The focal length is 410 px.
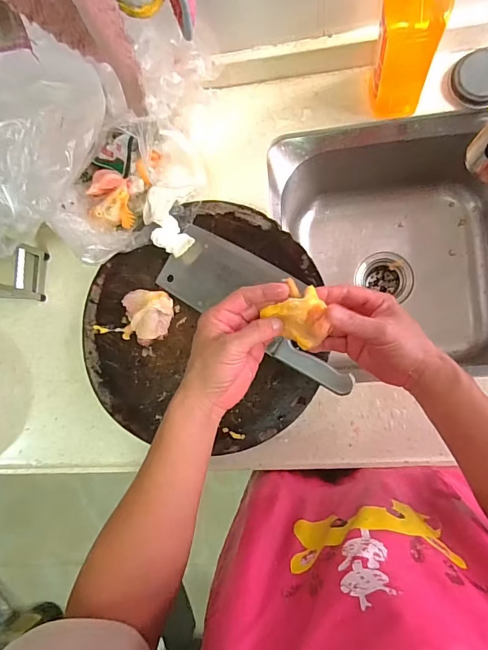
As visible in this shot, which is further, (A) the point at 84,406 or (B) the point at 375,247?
(B) the point at 375,247

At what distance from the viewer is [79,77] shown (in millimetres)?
444

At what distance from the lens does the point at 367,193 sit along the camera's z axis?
81.2cm

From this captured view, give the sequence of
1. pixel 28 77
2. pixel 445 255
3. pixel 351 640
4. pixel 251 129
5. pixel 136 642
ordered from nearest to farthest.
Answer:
1. pixel 351 640
2. pixel 136 642
3. pixel 28 77
4. pixel 251 129
5. pixel 445 255

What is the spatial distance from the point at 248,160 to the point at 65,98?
0.282 metres

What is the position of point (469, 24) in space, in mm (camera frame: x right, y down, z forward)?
(318, -424, 586)

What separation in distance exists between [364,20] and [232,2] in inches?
6.91

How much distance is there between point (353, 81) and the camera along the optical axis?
64.3cm

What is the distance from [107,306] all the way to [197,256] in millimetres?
157

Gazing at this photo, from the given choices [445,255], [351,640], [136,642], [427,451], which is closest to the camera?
[351,640]

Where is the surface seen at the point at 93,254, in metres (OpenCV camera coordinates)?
(-0.190, -0.089, 0.533)

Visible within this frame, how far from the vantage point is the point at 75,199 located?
24.87 inches

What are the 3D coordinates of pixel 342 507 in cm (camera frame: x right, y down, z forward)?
(10.2, 18.9, 41.0)

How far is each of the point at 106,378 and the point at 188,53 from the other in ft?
1.515

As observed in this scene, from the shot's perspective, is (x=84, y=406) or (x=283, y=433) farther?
(x=84, y=406)

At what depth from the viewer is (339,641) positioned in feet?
0.676

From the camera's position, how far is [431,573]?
273 mm

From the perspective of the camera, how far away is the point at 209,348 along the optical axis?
1.280 feet

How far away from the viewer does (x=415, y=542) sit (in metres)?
0.317

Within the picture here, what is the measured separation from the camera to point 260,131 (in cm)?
65.0

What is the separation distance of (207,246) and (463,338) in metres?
0.501

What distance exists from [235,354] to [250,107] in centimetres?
45.5

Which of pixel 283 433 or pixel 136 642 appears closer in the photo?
pixel 136 642
